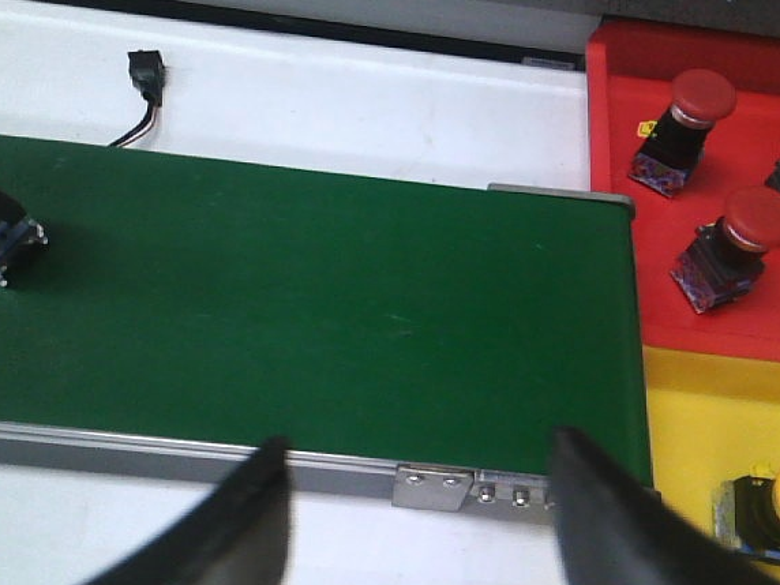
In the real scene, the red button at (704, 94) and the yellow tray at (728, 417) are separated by 0.182 meters, point to point.
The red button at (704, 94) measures 0.035 meters across.
